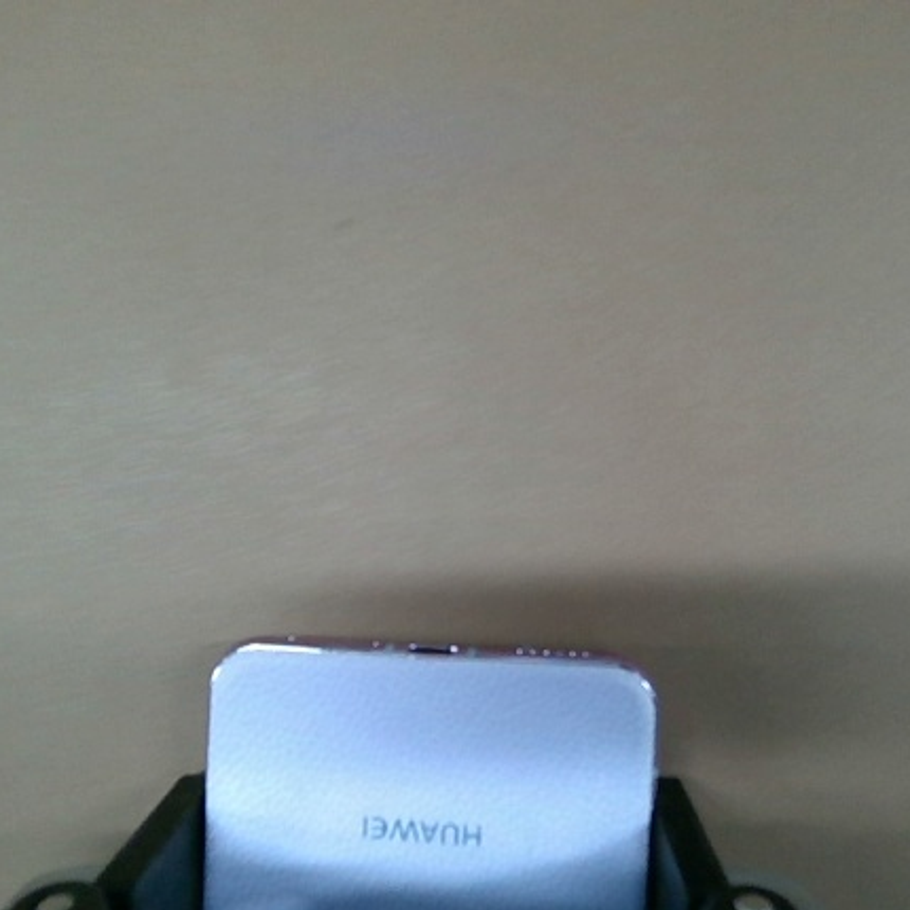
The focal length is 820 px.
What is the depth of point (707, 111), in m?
0.155
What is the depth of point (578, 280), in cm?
15.5
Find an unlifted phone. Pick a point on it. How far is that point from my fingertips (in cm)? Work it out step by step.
Where the fingertips would meet: at (438, 809), depth ≈ 16.4 cm
Unlifted phone: at (428, 813), depth ≈ 13.2 cm
Ahead = object depth - fingertip depth = 13.2 - 16.4 = -3.2 cm
Right of the fingertips ≈ 0.1 cm
Down from the fingertips ≈ -1.1 cm
Distance = √(ahead² + right² + down²) = √((-3.2)² + 0.1² + (-1.1)²) = 3.4 cm
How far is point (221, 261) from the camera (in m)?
0.155
